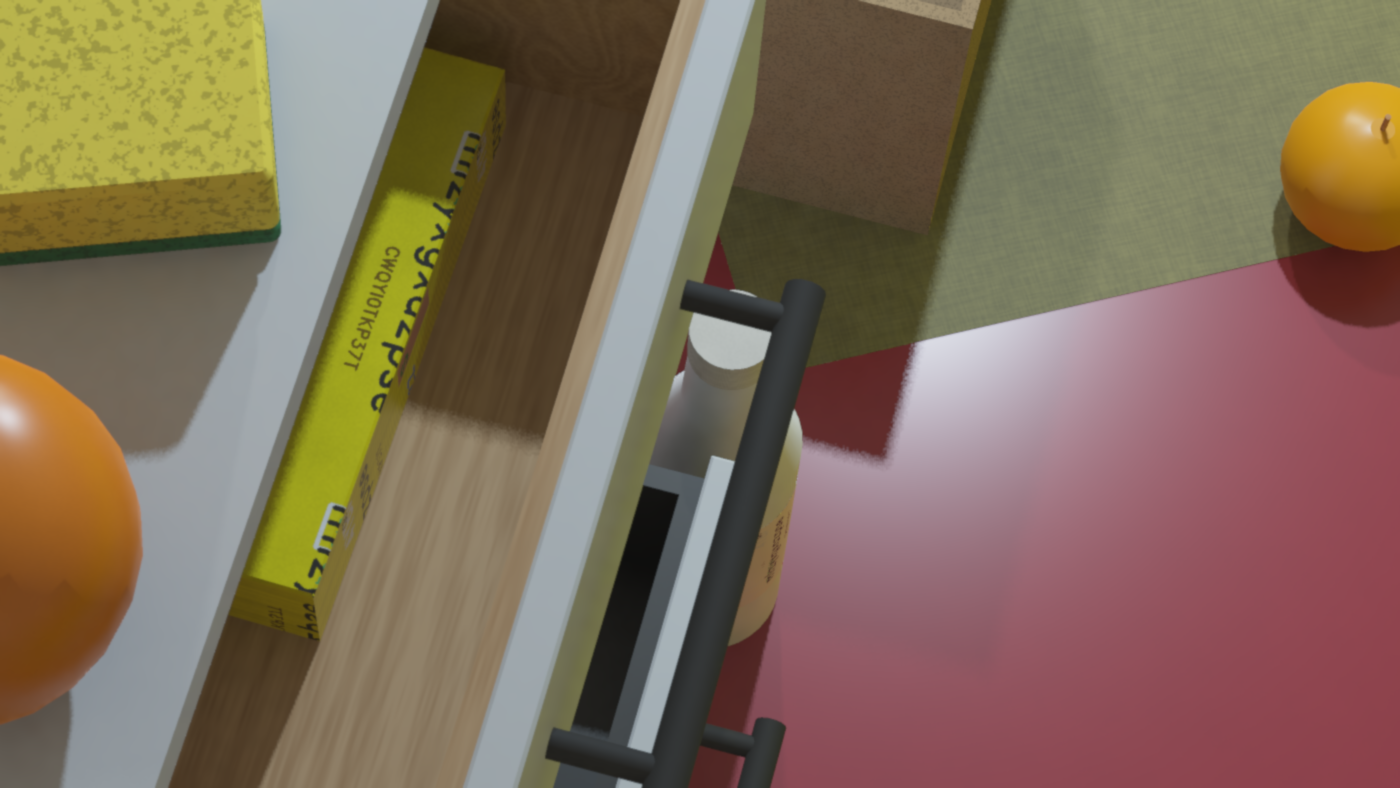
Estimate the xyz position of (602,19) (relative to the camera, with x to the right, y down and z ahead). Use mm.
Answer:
(-26, -100, 954)

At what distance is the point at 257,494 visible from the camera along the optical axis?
829 mm

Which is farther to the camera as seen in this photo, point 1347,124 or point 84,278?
point 1347,124

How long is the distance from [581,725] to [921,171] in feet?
1.006

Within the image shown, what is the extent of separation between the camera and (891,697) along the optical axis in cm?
141.3

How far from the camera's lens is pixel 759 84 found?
1423 mm

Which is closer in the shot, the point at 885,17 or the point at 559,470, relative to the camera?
the point at 559,470

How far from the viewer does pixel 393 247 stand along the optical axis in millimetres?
939

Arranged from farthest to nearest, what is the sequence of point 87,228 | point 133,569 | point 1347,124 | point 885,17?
point 1347,124 > point 885,17 > point 87,228 > point 133,569

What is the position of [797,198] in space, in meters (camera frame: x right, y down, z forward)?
(0.041, -0.082, 1.500)

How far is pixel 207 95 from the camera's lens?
83.3cm

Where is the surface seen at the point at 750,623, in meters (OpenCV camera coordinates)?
(0.020, 0.090, 1.408)

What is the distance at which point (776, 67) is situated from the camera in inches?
55.42

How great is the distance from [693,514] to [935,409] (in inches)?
10.36

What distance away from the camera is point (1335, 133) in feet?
4.780

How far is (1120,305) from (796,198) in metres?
0.142

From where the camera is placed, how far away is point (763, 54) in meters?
1.401

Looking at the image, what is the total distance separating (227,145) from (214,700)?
0.540 ft

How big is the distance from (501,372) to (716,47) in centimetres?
11.6

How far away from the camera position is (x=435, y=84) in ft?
3.149

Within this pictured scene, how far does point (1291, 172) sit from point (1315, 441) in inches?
4.37

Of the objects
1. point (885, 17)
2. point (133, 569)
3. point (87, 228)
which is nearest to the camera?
point (133, 569)
